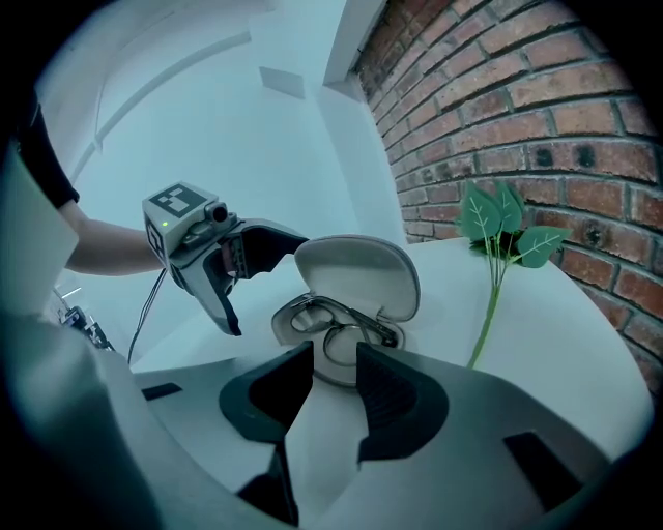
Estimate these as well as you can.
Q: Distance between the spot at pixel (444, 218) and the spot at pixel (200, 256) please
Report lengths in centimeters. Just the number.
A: 56.5
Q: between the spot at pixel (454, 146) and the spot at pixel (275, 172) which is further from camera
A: spot at pixel (275, 172)
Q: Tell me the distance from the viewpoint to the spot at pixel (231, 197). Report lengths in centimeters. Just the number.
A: 63.4
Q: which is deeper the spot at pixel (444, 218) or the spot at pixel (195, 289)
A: spot at pixel (444, 218)
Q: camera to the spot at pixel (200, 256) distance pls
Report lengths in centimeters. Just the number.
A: 12.9
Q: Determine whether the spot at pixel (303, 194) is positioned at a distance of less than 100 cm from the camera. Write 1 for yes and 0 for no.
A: 1
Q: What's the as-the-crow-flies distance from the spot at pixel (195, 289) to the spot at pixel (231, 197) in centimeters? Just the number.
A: 71.9
